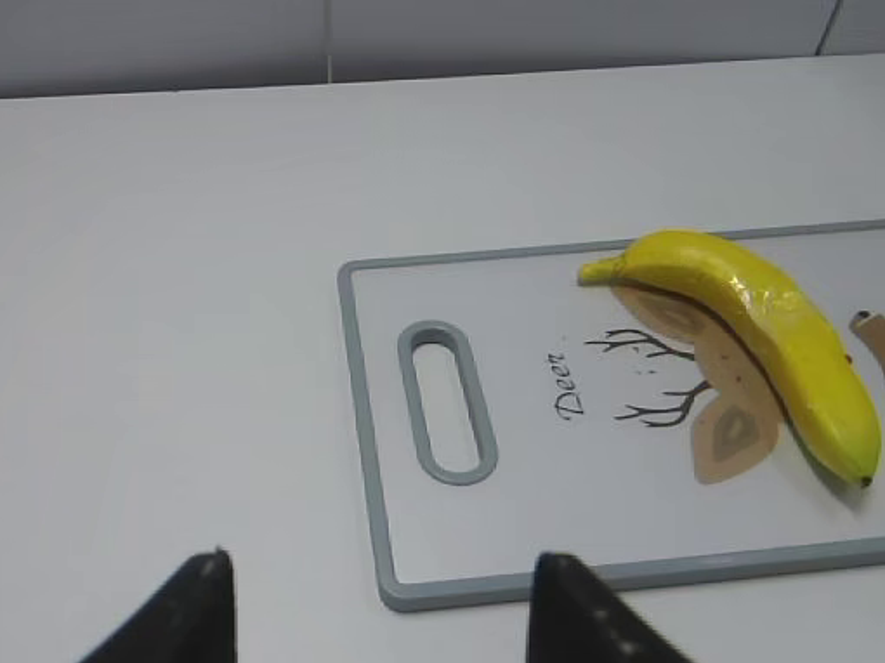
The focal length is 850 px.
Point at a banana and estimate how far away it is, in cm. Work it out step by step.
Pixel: (786, 334)
Opposite edges: (633, 241), (878, 424)
Apparent size = √((878 − 633)² + (424 − 241)²) = 306 px
Actual size ≈ 15.9 cm
Depth = focal length × actual size / apparent size = 850 × 15.9 / 306 = 44.2 cm
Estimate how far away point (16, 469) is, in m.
0.427
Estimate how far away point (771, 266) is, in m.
0.460
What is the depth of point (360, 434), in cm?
43.1
